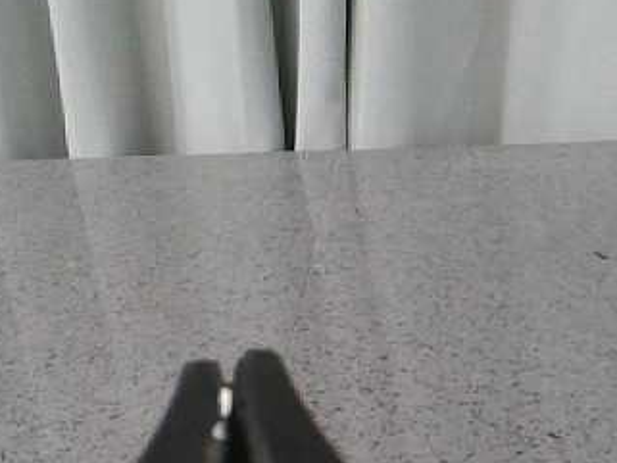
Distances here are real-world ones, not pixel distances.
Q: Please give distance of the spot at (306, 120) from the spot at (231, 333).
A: 11.2 inches
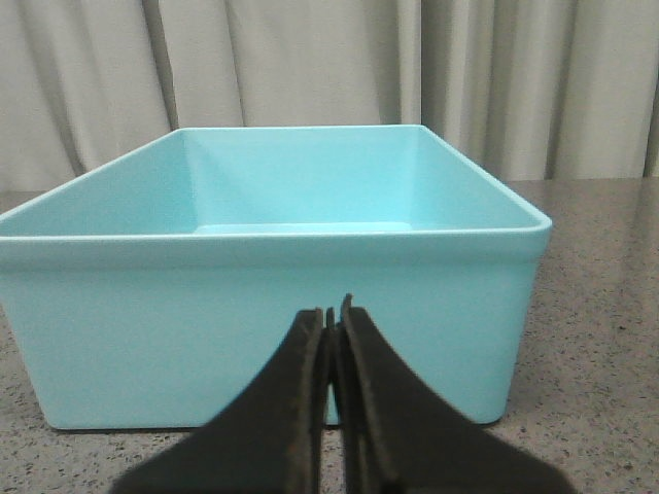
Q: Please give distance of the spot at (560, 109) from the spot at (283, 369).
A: 28.3 inches
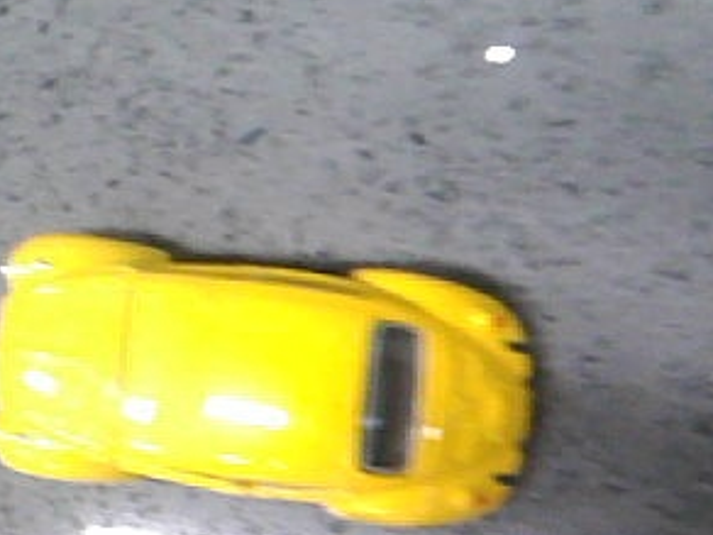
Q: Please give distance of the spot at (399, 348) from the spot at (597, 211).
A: 2.1 inches
